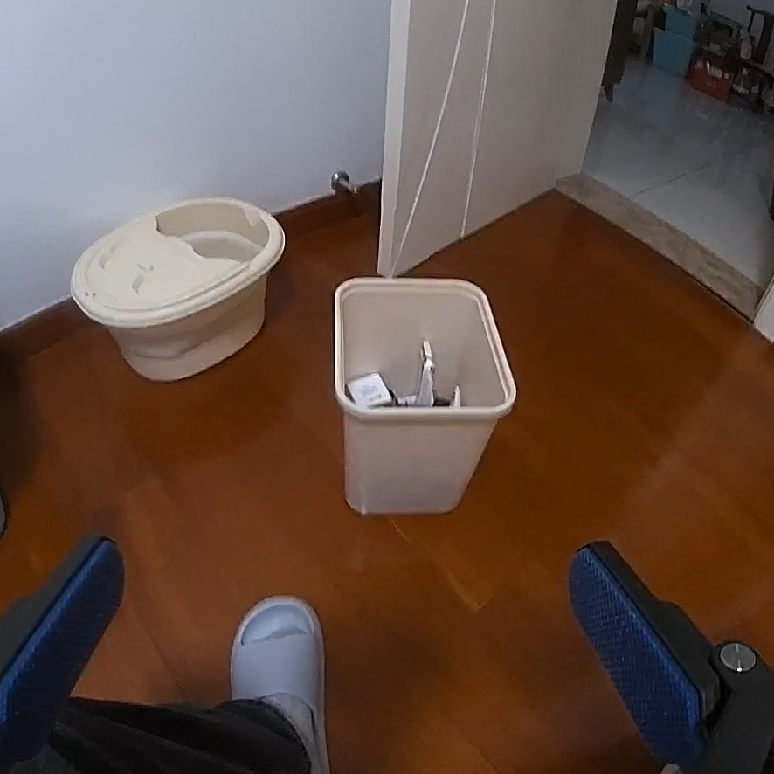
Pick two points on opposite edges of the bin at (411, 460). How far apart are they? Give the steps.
Physical size ≈ 27.7 cm
Edge pixels: (425, 279), (425, 512)
Size in pixels = 512 - 279 = 233 px
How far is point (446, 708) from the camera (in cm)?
45.5
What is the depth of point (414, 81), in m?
0.786
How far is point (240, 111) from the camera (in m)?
0.916
